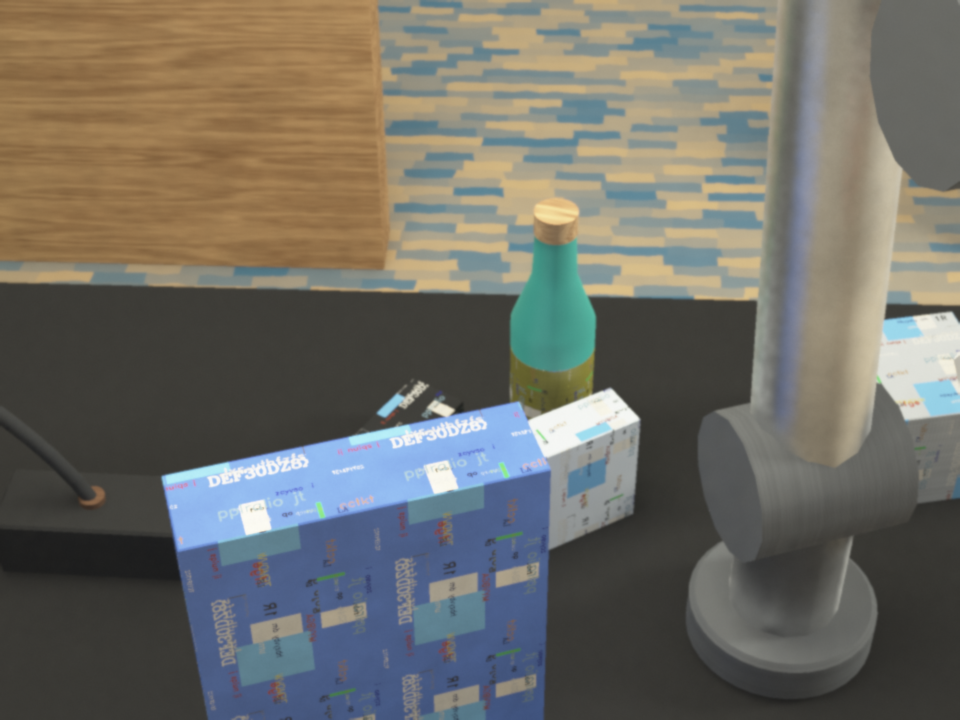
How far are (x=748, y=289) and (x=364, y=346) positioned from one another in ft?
3.969

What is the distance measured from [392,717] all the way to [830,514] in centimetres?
28.8

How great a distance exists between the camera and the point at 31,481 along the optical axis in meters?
1.153

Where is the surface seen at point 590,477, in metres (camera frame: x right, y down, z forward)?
(0.078, 0.082, 1.139)

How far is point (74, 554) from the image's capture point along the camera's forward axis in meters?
1.133

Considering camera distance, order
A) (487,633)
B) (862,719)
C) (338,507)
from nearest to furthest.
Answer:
(338,507)
(487,633)
(862,719)

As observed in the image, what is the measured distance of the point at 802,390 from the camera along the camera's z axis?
93.3 cm

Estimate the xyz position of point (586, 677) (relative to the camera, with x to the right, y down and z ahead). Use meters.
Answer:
(0.071, 0.211, 1.079)

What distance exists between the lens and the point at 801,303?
0.902 metres

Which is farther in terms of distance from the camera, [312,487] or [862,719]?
[862,719]

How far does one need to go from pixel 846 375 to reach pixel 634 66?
81.51 inches

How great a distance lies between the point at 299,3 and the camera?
7.155ft

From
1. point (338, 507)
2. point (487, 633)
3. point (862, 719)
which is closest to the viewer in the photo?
point (338, 507)

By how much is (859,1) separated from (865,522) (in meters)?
0.337

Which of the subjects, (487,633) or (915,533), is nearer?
(487,633)

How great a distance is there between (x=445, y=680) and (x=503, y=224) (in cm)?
172.1

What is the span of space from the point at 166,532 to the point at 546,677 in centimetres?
27.8

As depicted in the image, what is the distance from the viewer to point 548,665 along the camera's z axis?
1.087m

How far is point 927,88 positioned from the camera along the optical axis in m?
0.702

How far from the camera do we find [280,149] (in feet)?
7.667

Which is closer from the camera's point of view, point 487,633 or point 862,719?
point 487,633

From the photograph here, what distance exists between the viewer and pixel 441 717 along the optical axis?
90.9 cm

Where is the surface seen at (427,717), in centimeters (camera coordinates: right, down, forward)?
(-2.9, 19.9, 90.5)
